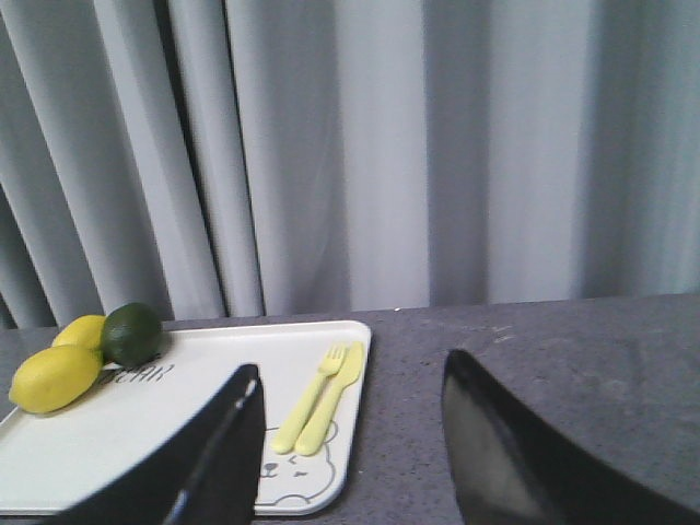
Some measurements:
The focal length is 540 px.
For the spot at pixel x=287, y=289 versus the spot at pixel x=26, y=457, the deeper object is the spot at pixel x=287, y=289.
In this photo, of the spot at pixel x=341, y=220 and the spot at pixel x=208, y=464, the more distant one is the spot at pixel x=341, y=220.
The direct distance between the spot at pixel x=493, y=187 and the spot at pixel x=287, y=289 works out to 292 mm.
